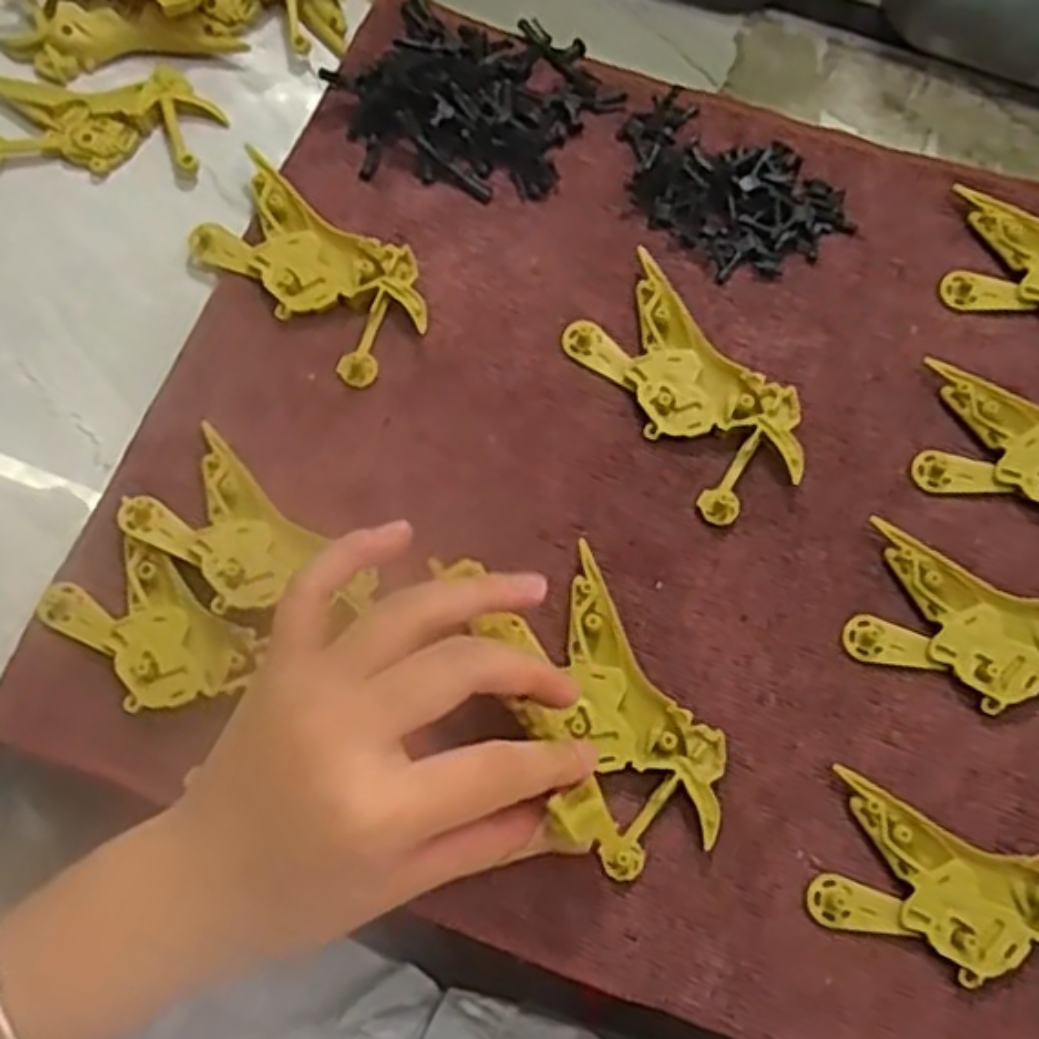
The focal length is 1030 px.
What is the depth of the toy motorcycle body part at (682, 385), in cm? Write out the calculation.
Opposite edges: (635, 283), (800, 482)
Physical size ≈ 9.7 cm
Size in the image = √((800 − 635)² + (482 − 283)²) = 259 px
Distance = focal length × physical size ÷ size in the image = 1030 × 9.7 ÷ 259 = 38.6 cm
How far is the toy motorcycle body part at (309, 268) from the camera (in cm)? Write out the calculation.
Opposite edges: (250, 186), (427, 329)
Physical size ≈ 8.9 cm
Size in the image = √((427 − 250)² + (329 − 186)²) = 228 px
Distance = focal length × physical size ÷ size in the image = 1030 × 8.9 ÷ 228 = 40.2 cm
